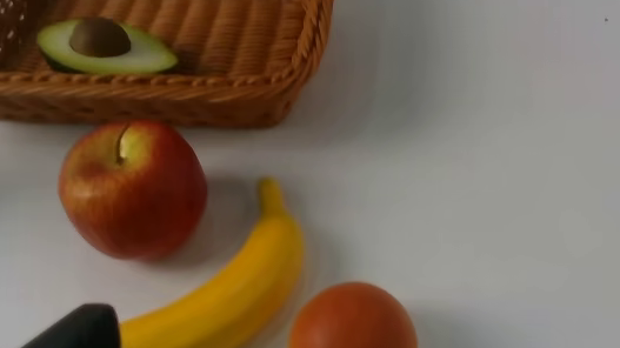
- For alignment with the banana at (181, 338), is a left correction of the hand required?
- Yes.
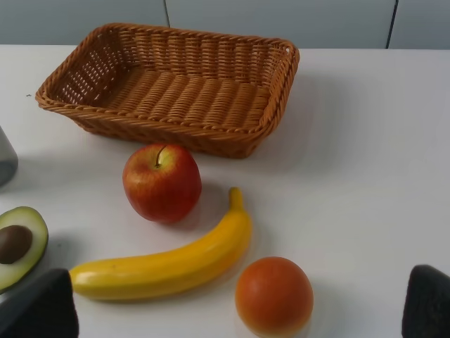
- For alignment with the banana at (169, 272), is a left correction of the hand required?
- Yes.
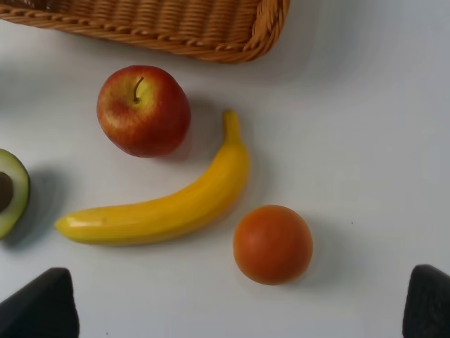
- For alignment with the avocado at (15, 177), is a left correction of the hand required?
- Yes.
